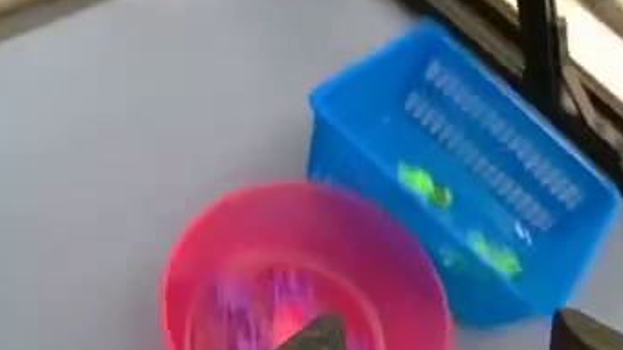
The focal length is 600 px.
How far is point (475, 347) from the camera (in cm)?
31.3
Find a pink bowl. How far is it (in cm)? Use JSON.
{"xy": [294, 251], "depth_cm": 28.6}
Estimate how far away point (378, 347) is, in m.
0.280
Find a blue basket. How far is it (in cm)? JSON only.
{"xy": [433, 140], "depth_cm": 37.0}
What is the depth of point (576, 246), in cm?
32.3
